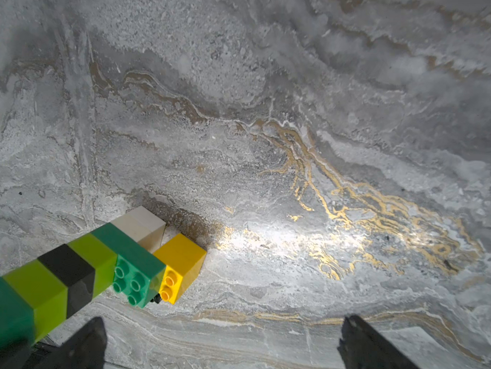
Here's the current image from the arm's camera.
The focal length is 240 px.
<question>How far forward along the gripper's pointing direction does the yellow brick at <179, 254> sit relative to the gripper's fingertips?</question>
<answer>9.7 centimetres</answer>
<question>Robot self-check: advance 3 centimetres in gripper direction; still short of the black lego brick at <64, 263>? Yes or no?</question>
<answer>yes</answer>
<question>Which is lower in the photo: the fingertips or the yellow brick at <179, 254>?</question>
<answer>the fingertips</answer>
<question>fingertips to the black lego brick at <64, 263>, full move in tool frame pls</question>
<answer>left: 11.1 centimetres / down: 2.4 centimetres / forward: 6.2 centimetres</answer>
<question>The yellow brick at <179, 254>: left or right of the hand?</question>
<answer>left</answer>
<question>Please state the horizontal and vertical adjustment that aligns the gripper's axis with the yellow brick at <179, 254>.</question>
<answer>left: 4.2 centimetres / down: 4.5 centimetres</answer>
